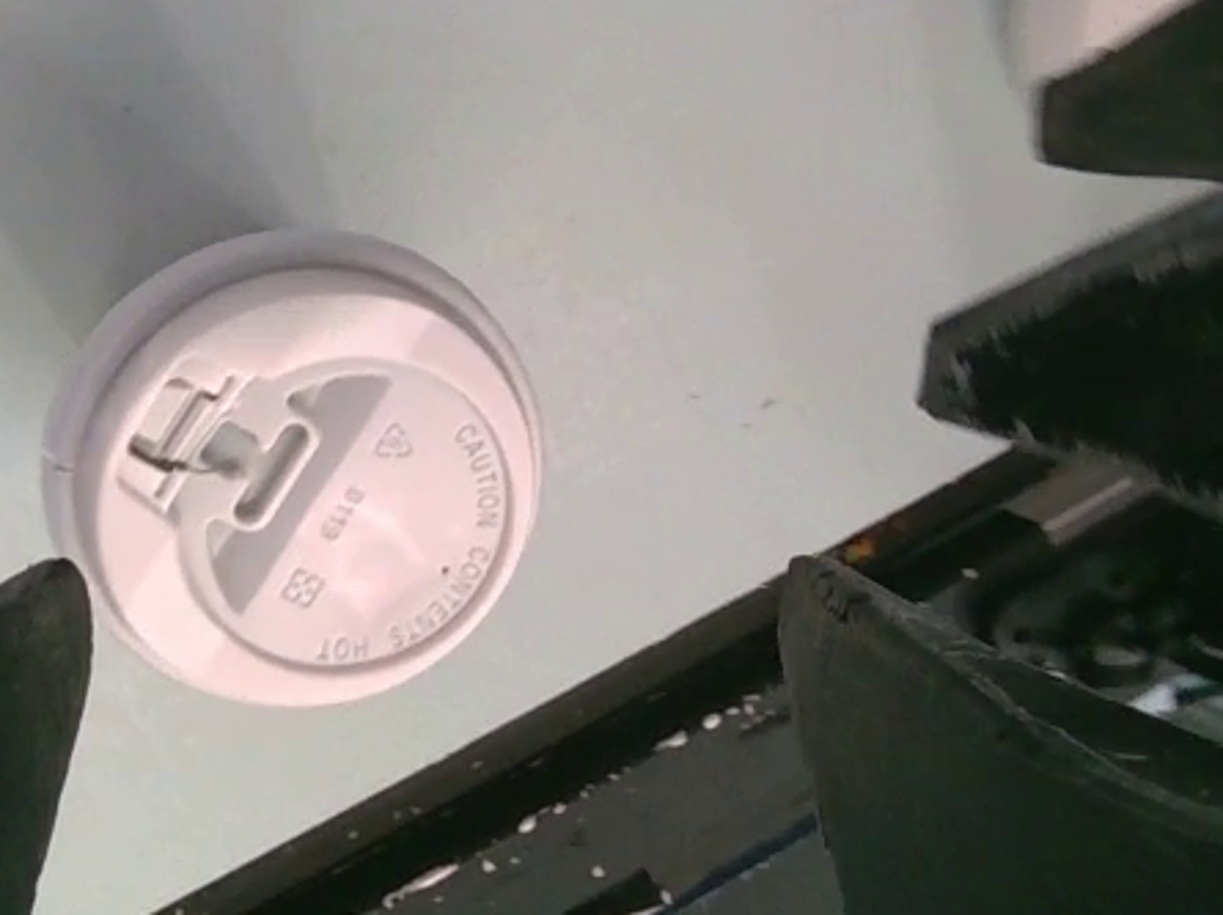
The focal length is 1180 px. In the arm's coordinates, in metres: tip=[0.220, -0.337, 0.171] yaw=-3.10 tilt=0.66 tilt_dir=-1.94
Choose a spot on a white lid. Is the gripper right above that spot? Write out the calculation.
White lid: at (289, 441)
Where the gripper would land: (333, 456)
Offset right in the picture: about -0.008 m
Offset up in the picture: about 0.003 m
Picture right, in the arm's axes = (cos(yaw), sin(yaw)) = (cos(-3.10), sin(-3.10)) = (-0.999, -0.042)
Picture up, in the arm's axes = (-sin(yaw), cos(yaw)) = (0.042, -0.999)
Move = offset right * picture right + offset up * picture up = -0.008 * (-0.999, -0.042) + 0.003 * (0.042, -0.999) = (0.008, -0.003) m
Target = tip + move = (0.220, -0.337) + (0.008, -0.003) = (0.228, -0.340) m
Distance to move = sqrt(0.008^2 + (-0.003)^2) = 0.009 m
Lined up (within 0.02 m)? 0.009 < 0.02, so yes
